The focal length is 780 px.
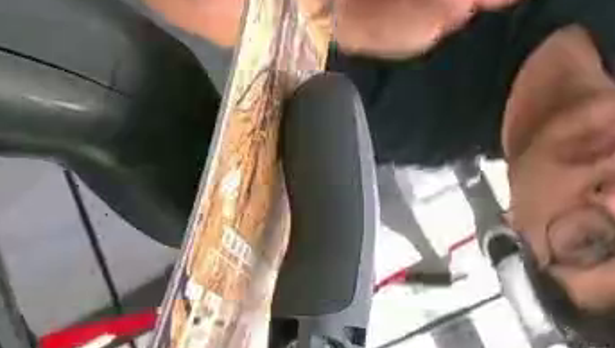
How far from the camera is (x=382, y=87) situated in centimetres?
74.0

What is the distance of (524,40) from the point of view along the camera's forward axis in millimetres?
784

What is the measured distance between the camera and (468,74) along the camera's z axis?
2.516 ft

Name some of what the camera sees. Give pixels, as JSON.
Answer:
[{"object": "card", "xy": [250, 196]}]

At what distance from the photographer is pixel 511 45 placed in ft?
2.557
